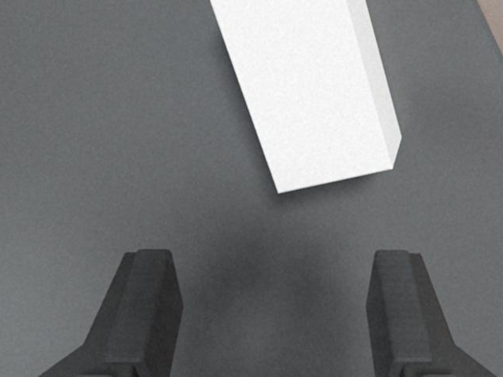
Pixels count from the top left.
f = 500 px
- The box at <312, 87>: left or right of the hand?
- Right.
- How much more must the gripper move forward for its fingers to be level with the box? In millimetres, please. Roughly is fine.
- 74 millimeters.
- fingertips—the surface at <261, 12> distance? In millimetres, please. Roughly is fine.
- 91 millimeters.
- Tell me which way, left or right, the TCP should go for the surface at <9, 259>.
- Left.
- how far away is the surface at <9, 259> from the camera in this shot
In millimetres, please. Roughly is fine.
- 296 millimeters.
